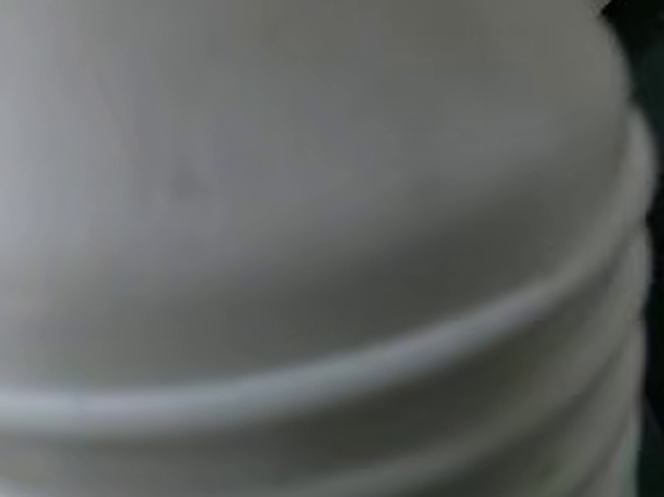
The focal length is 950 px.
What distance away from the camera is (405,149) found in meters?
0.054

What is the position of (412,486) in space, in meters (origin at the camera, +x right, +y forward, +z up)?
(0.005, 0.058, -0.014)

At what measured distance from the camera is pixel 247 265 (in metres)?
0.052

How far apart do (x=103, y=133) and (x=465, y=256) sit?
0.022m

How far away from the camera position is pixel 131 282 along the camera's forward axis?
53 mm

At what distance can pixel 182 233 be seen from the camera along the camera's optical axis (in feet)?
0.172

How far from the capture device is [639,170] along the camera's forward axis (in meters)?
0.064

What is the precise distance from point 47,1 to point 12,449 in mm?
26

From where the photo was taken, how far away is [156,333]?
0.053 m

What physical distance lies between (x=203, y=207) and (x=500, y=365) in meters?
0.020

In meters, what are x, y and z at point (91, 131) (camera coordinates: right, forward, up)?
(-0.014, 0.053, 0.007)

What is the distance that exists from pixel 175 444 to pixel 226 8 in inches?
0.96

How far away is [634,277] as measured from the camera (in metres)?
0.065

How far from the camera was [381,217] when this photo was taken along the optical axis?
5.3 cm

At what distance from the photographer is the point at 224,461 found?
2.15 inches

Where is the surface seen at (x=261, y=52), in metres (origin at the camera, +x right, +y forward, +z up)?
(-0.004, 0.052, 0.011)
